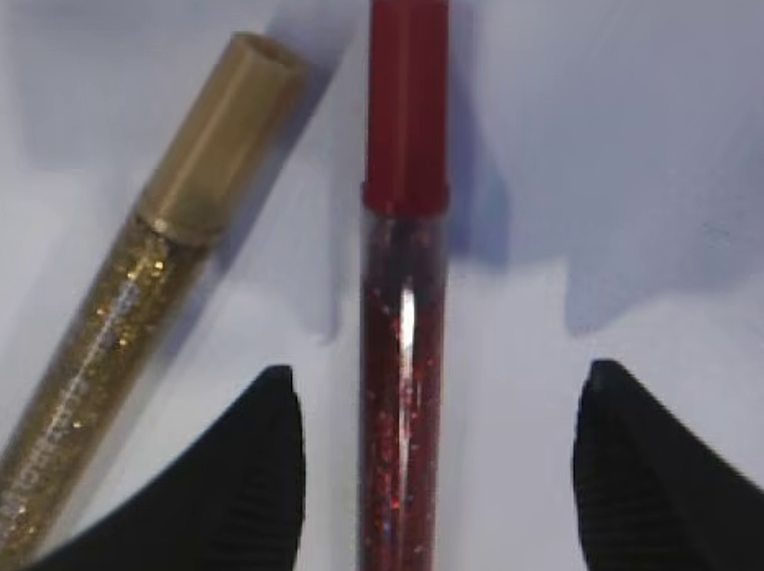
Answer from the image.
From the wrist camera view, how far is the gold glue tube @ (183, 210) from the fingertips (centimeters)? Number only.
4.7

My fingers vs the red tube @ (405, 186): how far apart, left to right (centimeters)? Number only. Positive means right.
-0.4

Along the gripper's forward direction, how far do the fingertips have left to the red tube @ (405, 186) (centimeters)? Number only.
1.1

